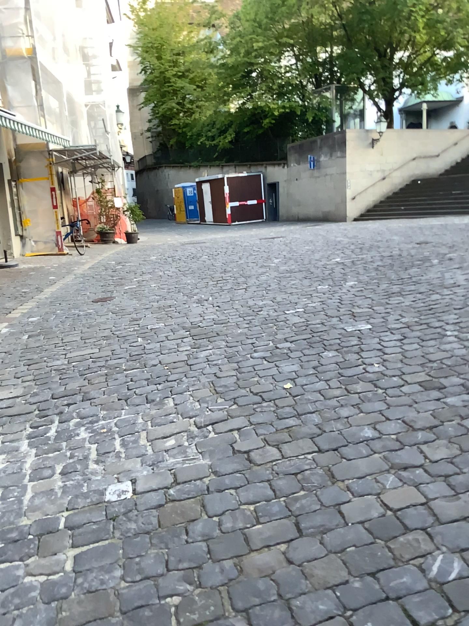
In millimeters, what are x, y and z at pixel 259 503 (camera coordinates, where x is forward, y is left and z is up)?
(2127, -104, -808)

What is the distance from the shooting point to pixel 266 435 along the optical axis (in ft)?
8.81

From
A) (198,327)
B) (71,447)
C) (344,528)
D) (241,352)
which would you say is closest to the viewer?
(344,528)

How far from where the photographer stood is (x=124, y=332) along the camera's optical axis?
4.96m

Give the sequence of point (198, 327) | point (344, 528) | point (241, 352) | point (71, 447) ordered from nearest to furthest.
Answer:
1. point (344, 528)
2. point (71, 447)
3. point (241, 352)
4. point (198, 327)

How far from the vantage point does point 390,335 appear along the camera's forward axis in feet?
13.1

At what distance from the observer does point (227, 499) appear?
7.19 ft

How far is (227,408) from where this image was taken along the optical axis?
3.07 meters

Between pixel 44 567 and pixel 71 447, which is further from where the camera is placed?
pixel 71 447

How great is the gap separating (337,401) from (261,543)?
1.22 m

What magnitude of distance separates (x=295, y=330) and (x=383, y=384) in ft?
4.59

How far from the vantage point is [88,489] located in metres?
2.42

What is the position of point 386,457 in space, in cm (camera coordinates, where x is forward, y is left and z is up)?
(234, -69, -68)

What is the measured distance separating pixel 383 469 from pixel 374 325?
2.17m

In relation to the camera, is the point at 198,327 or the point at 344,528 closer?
the point at 344,528

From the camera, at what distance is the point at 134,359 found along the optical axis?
416 centimetres

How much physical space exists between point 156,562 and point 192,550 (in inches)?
5.4

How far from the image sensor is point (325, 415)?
2.81 m

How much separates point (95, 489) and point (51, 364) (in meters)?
2.09

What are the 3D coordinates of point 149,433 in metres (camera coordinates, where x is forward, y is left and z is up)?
(2.89, 0.47, -0.70)

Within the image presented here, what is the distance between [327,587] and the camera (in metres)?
1.67

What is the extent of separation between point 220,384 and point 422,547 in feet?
6.11
